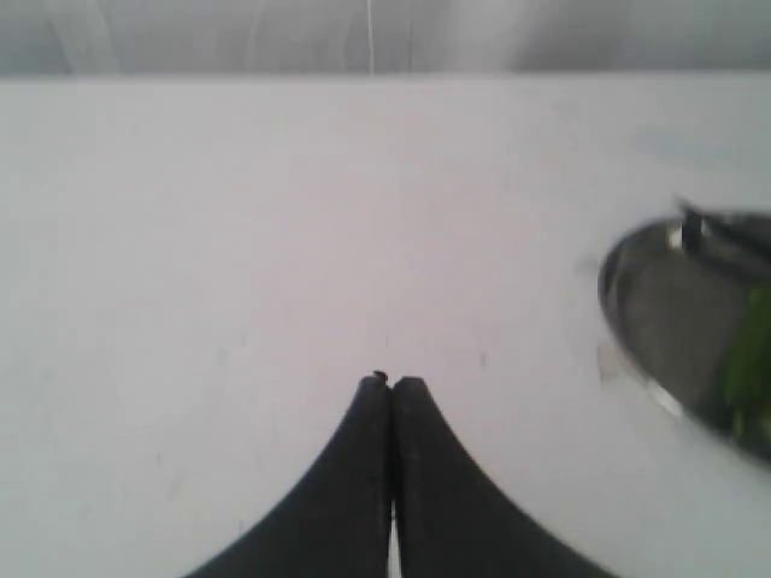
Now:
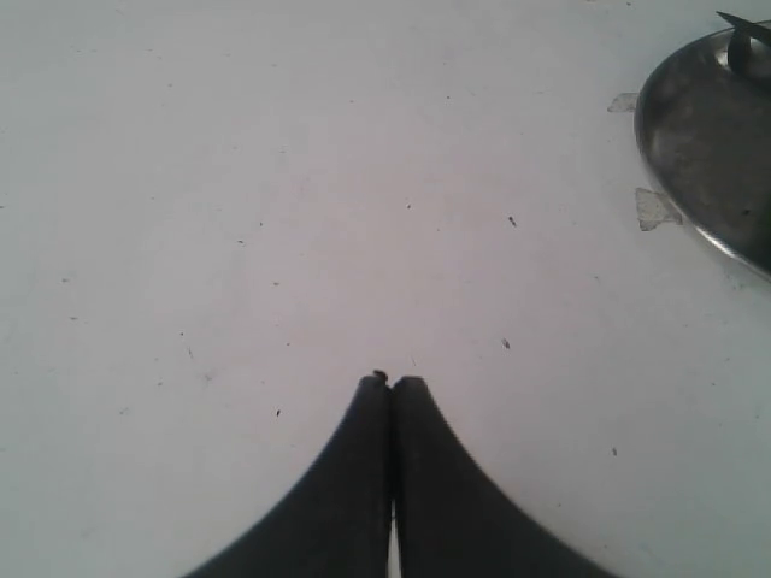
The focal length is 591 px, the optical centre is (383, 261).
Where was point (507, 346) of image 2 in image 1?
hidden
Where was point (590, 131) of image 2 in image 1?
[559, 288]
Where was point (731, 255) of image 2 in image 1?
[680, 415]
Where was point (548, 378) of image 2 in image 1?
hidden
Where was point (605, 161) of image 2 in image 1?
[571, 316]
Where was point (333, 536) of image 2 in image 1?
on the gripper
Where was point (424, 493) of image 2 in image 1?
on the gripper
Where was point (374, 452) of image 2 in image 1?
on the gripper
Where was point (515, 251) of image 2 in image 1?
[486, 389]
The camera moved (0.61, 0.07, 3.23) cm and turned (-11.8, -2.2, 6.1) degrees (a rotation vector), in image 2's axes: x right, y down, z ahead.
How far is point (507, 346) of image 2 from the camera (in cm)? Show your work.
In image 1: hidden, so can't triangulate
Depth by eye ≈ 27.4 cm
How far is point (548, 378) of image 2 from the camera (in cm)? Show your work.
In image 1: hidden, so can't triangulate
Depth by eye ≈ 26.2 cm
